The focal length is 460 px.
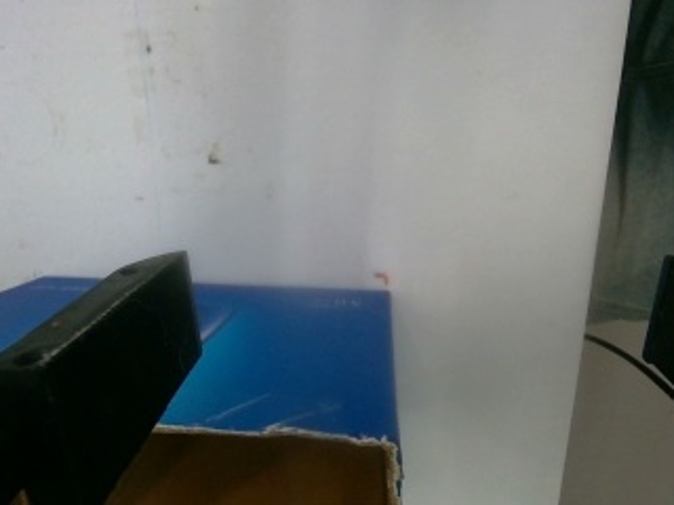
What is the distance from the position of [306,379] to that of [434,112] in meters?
0.183

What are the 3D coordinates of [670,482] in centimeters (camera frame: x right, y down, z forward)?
(78.0, 54.0, 99.6)

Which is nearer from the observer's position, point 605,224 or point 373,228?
point 373,228

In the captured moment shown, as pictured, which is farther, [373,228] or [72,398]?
[373,228]

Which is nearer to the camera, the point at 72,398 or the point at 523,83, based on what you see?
the point at 72,398

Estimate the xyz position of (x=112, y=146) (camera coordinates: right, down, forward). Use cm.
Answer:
(-14.5, -6.9, 30.9)

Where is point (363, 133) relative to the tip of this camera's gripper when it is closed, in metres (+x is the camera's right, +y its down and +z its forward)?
(-0.002, -0.084, 0.180)

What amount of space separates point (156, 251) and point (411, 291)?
0.177m

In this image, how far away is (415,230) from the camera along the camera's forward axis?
30.4cm

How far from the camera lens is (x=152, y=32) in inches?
11.38

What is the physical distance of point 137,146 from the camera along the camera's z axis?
0.307 m

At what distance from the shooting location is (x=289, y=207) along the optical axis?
12.14 inches

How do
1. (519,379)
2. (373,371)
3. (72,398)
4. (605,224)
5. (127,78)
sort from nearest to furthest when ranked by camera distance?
(72,398)
(373,371)
(127,78)
(519,379)
(605,224)

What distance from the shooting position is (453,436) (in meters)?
0.340

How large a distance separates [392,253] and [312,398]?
14.5 cm

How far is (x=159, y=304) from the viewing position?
0.085m

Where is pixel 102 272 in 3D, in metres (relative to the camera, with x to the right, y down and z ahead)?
(-0.162, 0.014, 0.331)

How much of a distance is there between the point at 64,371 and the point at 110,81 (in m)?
0.286

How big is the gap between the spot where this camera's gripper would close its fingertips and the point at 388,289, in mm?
205

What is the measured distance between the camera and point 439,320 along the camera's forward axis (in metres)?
0.319

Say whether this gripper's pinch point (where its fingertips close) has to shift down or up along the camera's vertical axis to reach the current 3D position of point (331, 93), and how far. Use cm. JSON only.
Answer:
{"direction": "up", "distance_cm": 10.7}

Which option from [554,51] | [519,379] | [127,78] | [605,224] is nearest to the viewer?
[554,51]

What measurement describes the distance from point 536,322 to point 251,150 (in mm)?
228

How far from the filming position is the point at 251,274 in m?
0.322

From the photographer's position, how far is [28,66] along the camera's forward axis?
0.989ft

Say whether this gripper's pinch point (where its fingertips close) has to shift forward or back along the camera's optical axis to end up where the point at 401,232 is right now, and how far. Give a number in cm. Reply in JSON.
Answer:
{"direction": "forward", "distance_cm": 19.3}

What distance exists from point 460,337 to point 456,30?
0.203 m
